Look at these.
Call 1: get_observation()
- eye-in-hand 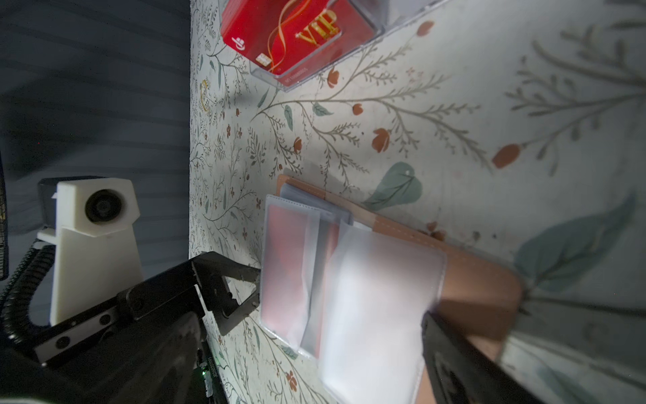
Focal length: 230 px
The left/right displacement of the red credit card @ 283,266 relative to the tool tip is 1.7 centimetres to the left.
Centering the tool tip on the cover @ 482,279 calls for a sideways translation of 6.4 centimetres to the right.
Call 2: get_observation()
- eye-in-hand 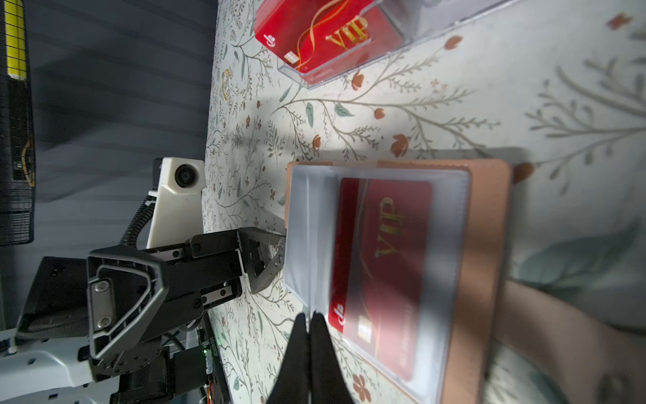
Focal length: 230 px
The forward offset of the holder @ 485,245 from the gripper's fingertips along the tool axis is 0.6 centimetres.
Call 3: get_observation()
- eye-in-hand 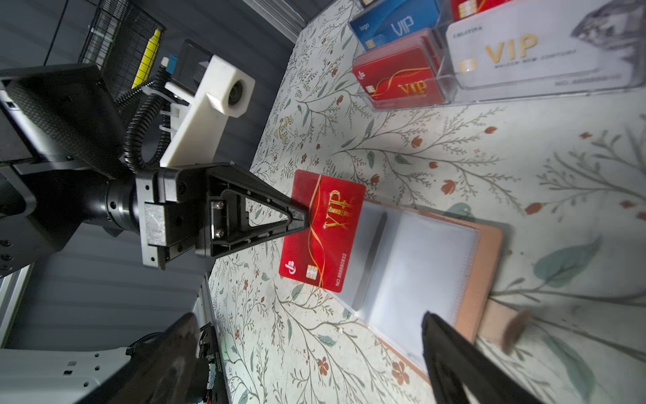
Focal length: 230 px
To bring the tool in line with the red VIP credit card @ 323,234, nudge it right.
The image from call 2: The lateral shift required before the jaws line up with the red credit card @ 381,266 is 3.7 centimetres to the right.
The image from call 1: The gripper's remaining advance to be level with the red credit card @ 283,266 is 5.5 centimetres.
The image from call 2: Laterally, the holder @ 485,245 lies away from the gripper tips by 6.6 centimetres to the right.
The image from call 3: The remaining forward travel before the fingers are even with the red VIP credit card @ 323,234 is 8.2 centimetres.
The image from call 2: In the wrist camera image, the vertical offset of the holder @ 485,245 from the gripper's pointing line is 3.4 centimetres up.
